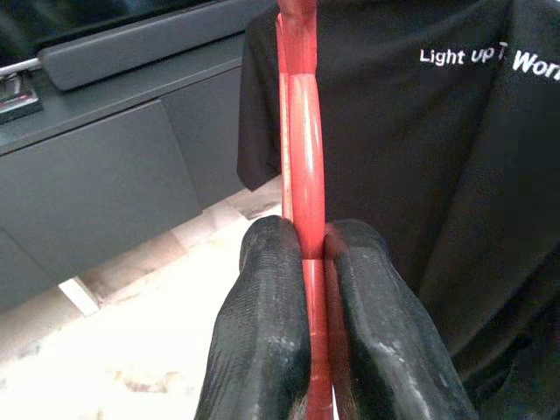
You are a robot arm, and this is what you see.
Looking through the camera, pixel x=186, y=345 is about 34.6 in away.
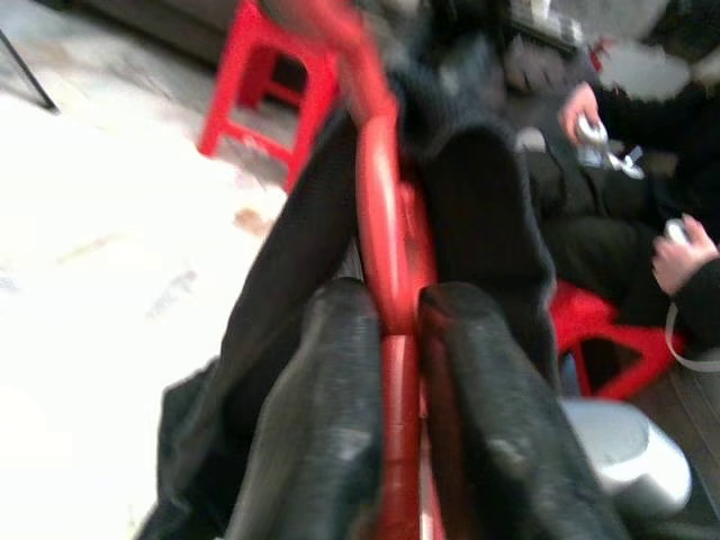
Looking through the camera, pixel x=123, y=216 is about 42.3 in away.
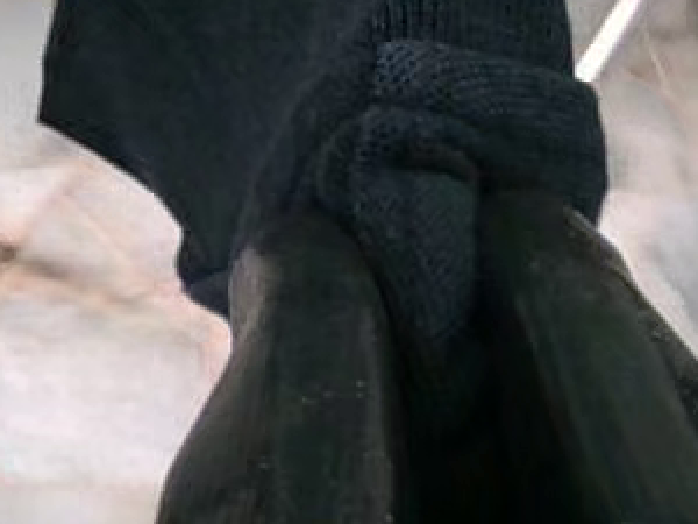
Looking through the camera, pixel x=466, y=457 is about 2.6 in away.
